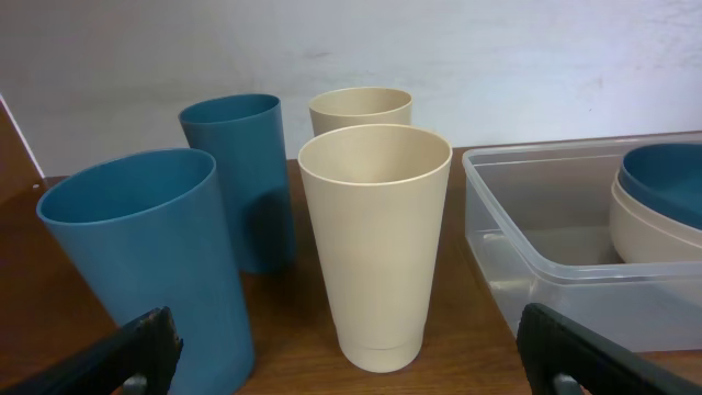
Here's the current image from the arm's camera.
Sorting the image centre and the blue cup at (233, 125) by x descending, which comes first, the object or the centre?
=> The centre.
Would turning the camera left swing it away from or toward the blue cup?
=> Toward.
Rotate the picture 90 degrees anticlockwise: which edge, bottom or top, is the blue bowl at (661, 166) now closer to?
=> Top.
